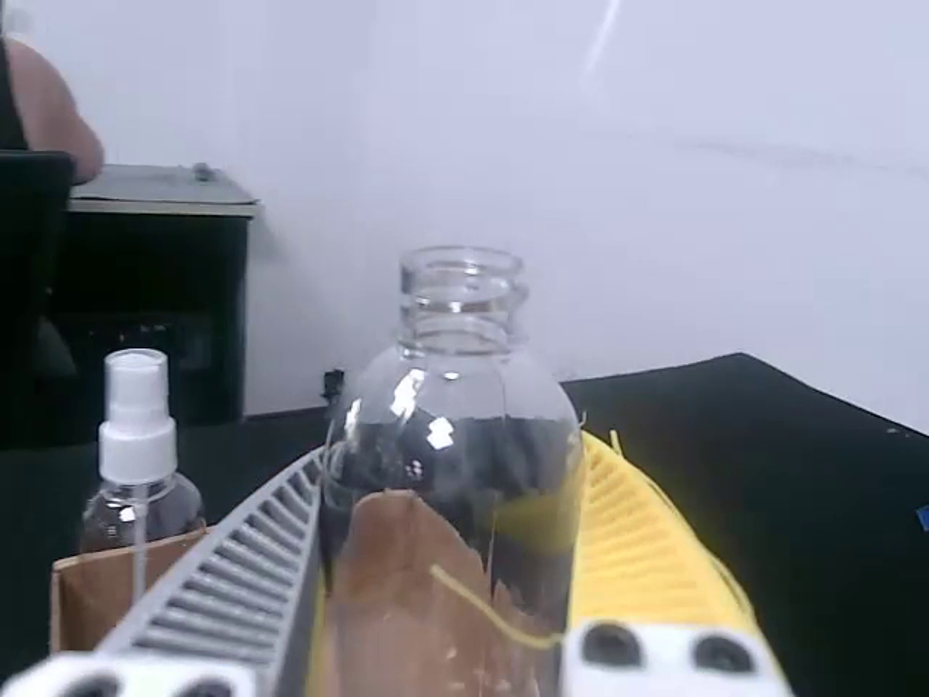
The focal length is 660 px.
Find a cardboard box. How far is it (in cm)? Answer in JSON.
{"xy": [92, 584], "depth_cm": 22.8}
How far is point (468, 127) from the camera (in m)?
1.21
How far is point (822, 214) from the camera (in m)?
0.68
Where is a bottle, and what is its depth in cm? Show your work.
Pixel: (142, 490)
Edge pixels: (112, 353), (144, 542)
Size in pixels = √((144 - 112)² + (542 - 353)²) = 192 px
Actual size ≈ 6.5 cm
Depth = focal length × actual size / size in pixels = 660 × 6.5 / 192 = 22.3 cm
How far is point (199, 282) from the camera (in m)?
1.66
